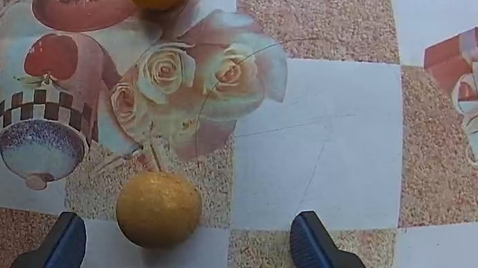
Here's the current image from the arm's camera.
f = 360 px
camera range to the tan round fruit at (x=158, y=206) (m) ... 0.111
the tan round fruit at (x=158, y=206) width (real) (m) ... 0.028
